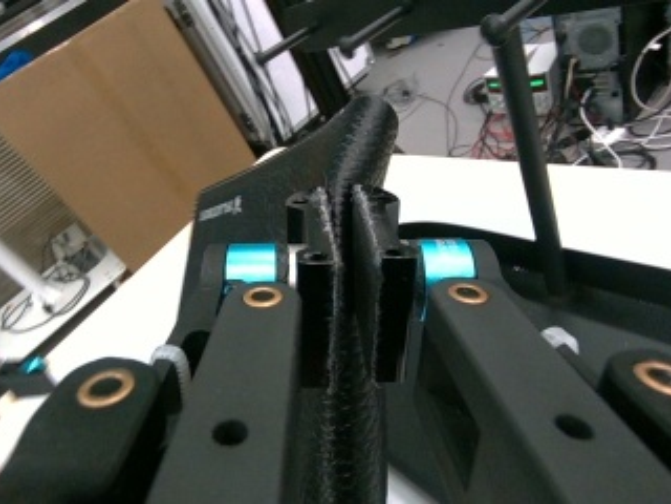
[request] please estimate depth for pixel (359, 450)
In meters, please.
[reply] 0.105 meters
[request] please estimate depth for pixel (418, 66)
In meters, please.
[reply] 2.470 meters
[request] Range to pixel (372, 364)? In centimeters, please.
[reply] 9.3 centimeters
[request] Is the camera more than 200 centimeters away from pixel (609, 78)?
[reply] No
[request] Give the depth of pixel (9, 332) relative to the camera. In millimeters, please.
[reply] 1916 millimeters
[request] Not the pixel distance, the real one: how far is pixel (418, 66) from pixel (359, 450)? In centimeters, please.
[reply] 261.9 centimeters
